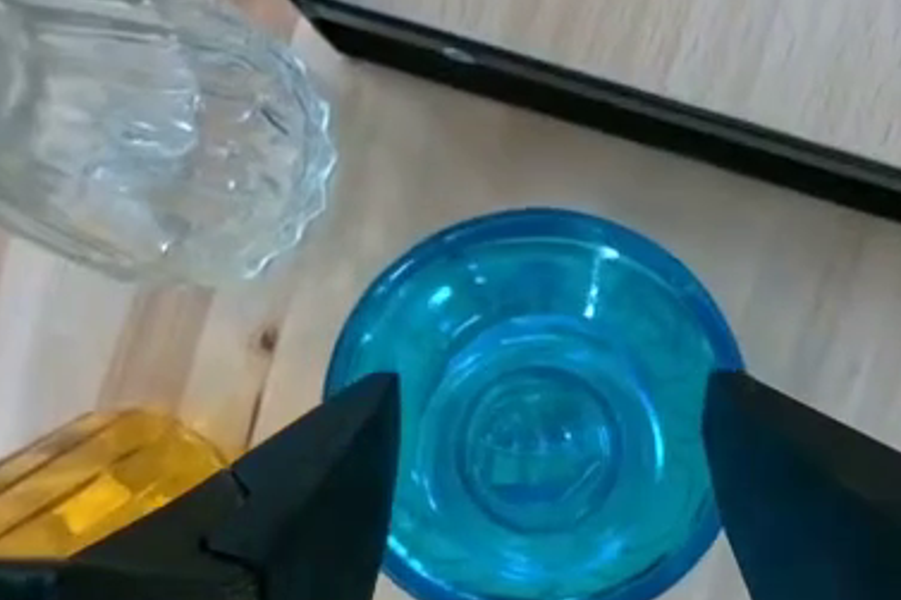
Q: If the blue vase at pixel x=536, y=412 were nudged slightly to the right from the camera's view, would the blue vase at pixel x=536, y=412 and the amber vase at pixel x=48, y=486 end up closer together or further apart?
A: Further apart
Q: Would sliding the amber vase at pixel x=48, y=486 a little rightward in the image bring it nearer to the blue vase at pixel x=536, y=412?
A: Yes
